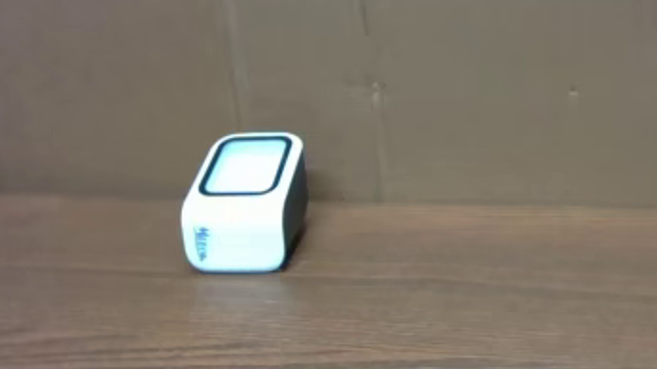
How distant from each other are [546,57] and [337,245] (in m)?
0.256

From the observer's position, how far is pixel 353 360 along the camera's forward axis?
40.8 centimetres

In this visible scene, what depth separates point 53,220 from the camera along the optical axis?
28.15 inches

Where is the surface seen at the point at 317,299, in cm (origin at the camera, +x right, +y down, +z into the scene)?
(-0.8, 9.1, 48.5)

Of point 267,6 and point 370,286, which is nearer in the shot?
point 370,286

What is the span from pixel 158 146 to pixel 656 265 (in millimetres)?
532

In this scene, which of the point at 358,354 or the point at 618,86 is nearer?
the point at 358,354

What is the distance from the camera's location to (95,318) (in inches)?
19.94

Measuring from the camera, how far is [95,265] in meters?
0.595

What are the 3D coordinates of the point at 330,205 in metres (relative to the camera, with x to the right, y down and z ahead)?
(0.004, 0.023, 0.659)

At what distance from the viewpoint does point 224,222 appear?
52.6 cm

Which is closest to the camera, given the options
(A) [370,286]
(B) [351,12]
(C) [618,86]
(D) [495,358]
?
(D) [495,358]

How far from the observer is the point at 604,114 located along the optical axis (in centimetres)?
54.1

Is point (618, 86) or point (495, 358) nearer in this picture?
point (495, 358)

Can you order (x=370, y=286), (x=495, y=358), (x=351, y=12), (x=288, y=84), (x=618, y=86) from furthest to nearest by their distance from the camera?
(x=288, y=84)
(x=351, y=12)
(x=618, y=86)
(x=370, y=286)
(x=495, y=358)

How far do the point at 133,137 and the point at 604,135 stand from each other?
505 millimetres

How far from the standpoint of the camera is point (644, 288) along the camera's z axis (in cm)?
43.5

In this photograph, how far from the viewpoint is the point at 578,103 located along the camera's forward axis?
546 millimetres

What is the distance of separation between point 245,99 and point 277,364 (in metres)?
0.327

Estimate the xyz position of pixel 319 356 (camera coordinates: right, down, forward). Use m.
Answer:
(-0.006, 0.117, 0.418)

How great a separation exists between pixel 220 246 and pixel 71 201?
1.010 feet

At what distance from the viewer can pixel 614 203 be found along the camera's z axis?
0.566m

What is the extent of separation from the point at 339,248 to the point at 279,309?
4.10 inches
